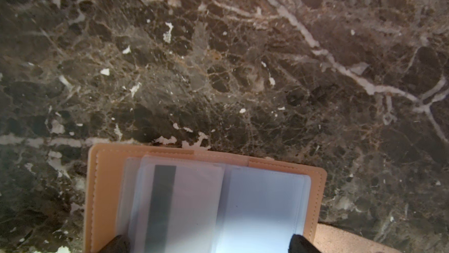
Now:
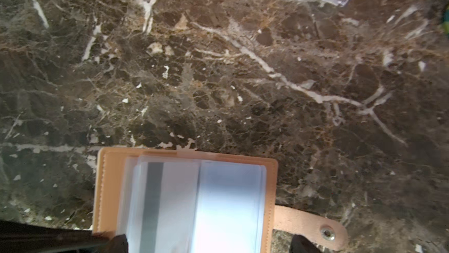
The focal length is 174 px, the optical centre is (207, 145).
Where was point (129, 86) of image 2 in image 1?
[111, 50]
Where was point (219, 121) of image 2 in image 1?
[243, 111]
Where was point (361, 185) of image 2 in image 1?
[403, 197]
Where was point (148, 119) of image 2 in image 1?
[141, 102]
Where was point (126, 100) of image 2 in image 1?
[106, 71]
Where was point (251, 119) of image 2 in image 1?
[284, 110]
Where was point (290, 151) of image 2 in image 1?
[328, 155]
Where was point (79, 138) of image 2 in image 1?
[33, 125]
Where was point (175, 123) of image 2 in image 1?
[181, 110]
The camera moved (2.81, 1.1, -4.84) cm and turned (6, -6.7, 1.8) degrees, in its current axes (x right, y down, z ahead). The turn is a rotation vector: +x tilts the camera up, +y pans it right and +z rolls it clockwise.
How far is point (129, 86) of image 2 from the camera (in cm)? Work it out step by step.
Same point in image 1: (111, 50)
Lens distortion: small, but non-square pixels can throw off triangulation
Estimated depth: about 18.2 cm
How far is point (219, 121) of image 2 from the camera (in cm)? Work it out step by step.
Same point in image 1: (243, 111)
Lens distortion: small
Without the rotation = (243, 111) rotated by (-6, 6.7, -1.8) degrees = (263, 127)
Disparity in x = 263 - 219 = 44 px
Pixels from centre = 263 - 207 = 56 px
Depth = (focal length * move right - pixels from centre * move ahead) / disparity = (174 * 2.81 - 56 * (-4.84)) / 44 = (488.94 - (-271.04)) / 44 = 759.98 / 44 = 17.3 cm
